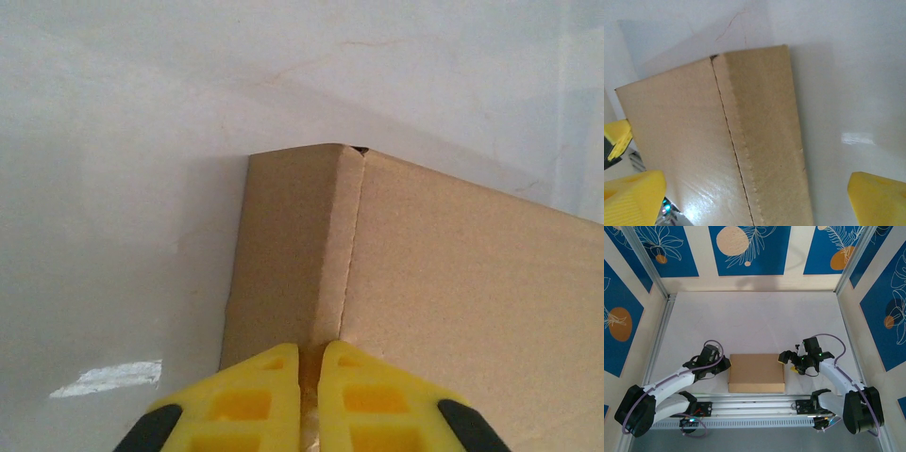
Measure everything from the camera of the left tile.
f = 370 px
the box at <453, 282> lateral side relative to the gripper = right
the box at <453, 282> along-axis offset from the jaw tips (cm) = 2.9
